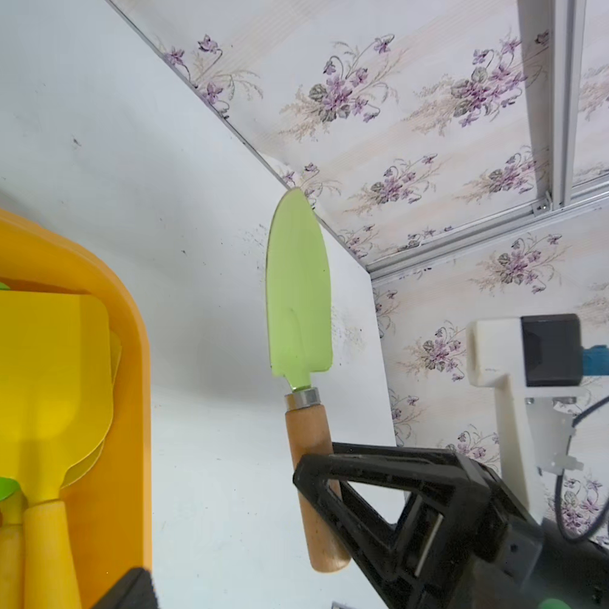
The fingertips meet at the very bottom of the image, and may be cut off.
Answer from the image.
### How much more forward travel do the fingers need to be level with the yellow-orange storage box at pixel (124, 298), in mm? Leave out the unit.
158

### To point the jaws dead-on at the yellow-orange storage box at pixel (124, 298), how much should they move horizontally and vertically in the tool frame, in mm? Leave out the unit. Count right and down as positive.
-112, -10

